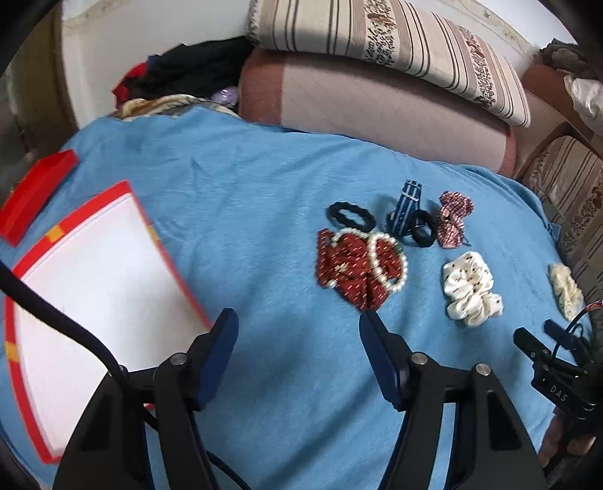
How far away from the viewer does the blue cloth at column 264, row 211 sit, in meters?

0.266 meters

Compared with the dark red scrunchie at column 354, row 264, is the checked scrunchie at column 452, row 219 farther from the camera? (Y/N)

Y

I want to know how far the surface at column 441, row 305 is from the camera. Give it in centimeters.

21.3 centimeters

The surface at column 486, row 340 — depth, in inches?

7.6 inches

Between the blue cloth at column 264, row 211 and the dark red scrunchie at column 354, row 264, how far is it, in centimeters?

12.3 centimeters

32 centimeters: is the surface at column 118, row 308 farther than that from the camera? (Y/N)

N

